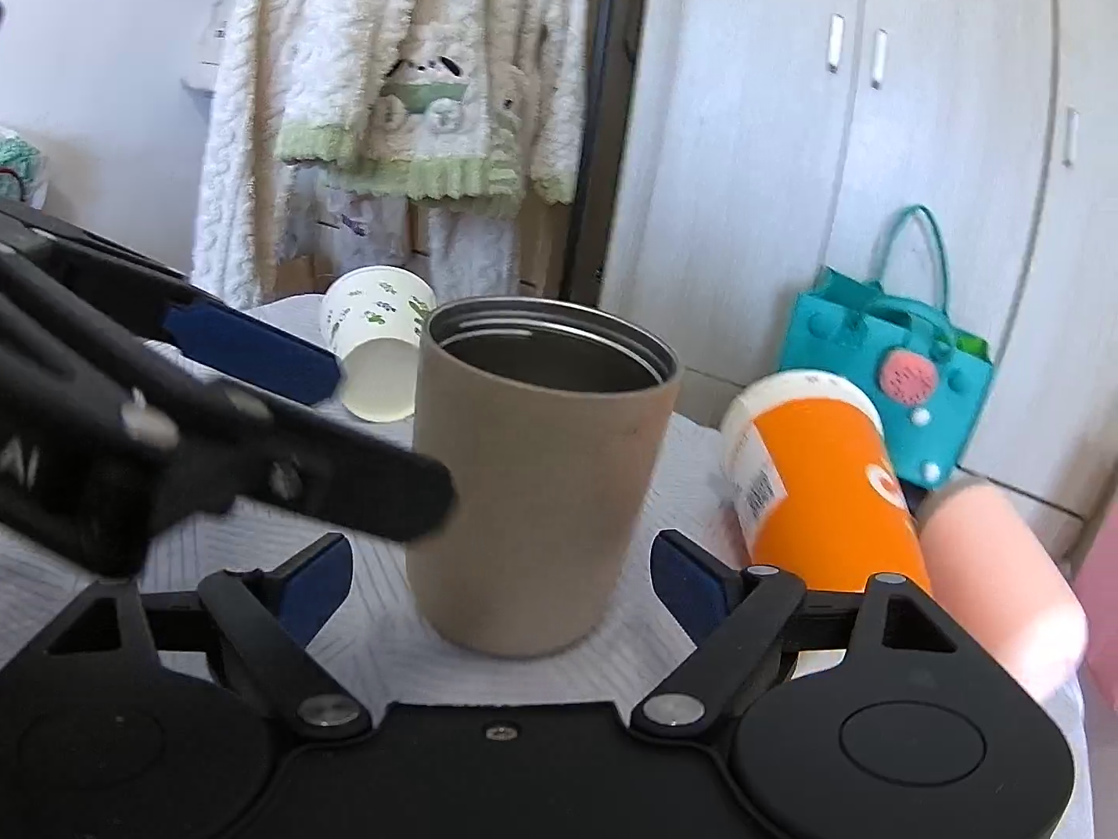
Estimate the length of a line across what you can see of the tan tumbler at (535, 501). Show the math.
True size ≈ 11.4 cm
Opposite edges: (519, 656), (557, 302)
Size in the image = √((557 - 519)² + (656 - 302)²) = 356 px
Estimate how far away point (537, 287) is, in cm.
117.2
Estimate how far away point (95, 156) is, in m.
0.988
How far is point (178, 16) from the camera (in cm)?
97.5
